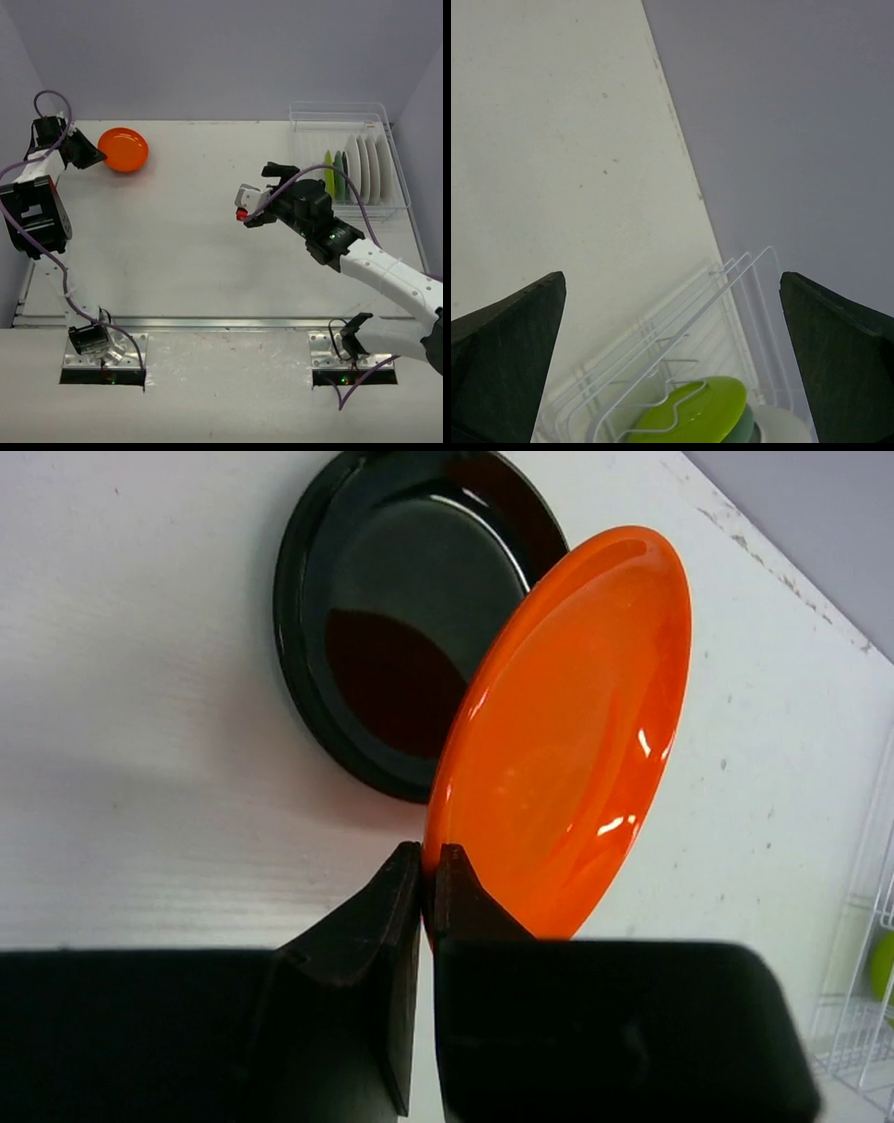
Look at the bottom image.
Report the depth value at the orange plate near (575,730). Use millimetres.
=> From the viewpoint of this photo, the orange plate near (575,730) is 187 millimetres away.
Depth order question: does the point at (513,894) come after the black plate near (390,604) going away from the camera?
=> No.
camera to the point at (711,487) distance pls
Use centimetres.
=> Seen from the camera, the point at (711,487) lies at a depth of 33.3 centimetres.
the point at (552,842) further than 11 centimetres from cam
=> Yes.
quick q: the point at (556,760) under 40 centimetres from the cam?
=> Yes.
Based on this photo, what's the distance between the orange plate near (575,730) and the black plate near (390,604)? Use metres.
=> The black plate near (390,604) lies at a distance from the orange plate near (575,730) of about 0.092 metres.
